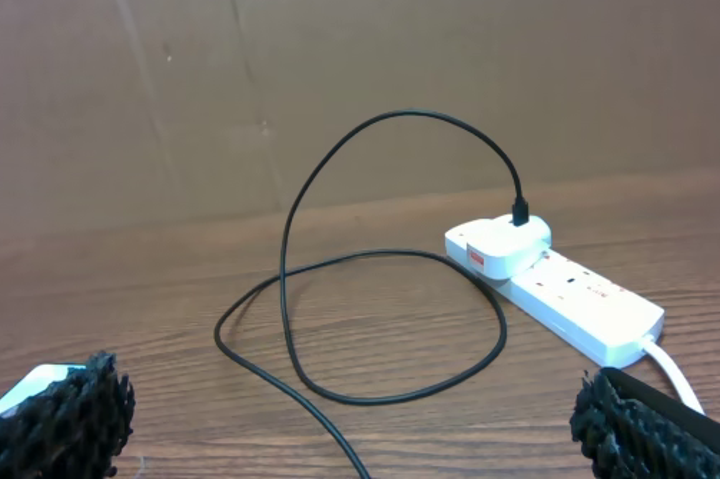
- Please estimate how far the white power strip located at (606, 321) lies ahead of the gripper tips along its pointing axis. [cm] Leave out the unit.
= 19.5
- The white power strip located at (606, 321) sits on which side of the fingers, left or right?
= right
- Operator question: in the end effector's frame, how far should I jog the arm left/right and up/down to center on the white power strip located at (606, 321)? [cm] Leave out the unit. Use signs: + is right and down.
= (16.8, 12.8)
